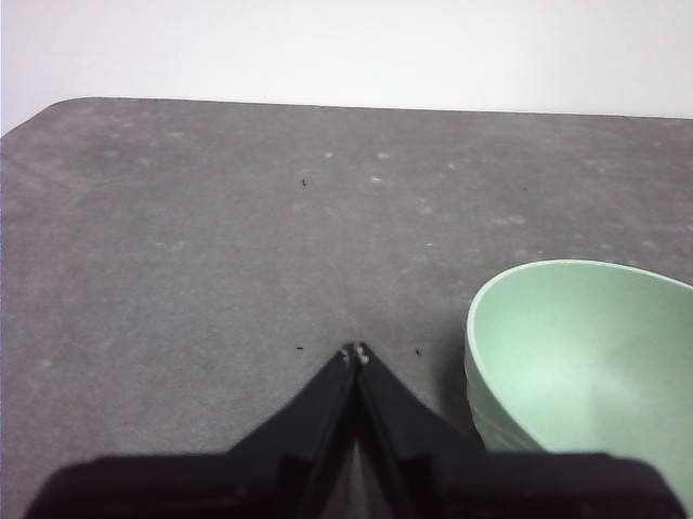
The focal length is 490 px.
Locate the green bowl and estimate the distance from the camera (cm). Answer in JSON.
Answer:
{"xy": [590, 358], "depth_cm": 27.6}

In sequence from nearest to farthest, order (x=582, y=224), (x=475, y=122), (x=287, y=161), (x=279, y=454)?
(x=279, y=454), (x=582, y=224), (x=287, y=161), (x=475, y=122)

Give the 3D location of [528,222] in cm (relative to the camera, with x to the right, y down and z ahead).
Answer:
(16.6, -3.6, 46.9)

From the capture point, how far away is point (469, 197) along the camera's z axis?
51.0 centimetres

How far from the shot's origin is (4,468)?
0.227 m

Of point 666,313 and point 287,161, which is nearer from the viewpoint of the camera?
point 666,313

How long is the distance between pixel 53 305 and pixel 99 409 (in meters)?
0.106

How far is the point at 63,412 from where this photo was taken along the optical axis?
0.839 ft

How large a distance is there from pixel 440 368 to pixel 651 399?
11.1 centimetres

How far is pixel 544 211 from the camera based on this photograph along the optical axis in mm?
489

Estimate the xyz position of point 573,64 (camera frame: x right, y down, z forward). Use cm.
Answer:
(33.5, -30.1, 75.7)

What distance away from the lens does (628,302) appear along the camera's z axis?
10.45 inches

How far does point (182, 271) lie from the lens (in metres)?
0.366

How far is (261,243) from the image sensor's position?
16.03 inches

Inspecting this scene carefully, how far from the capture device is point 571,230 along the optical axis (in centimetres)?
45.8

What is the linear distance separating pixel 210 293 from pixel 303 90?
19.61 inches

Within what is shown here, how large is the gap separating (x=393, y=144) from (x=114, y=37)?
42.7 cm

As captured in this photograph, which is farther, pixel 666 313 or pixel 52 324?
pixel 52 324
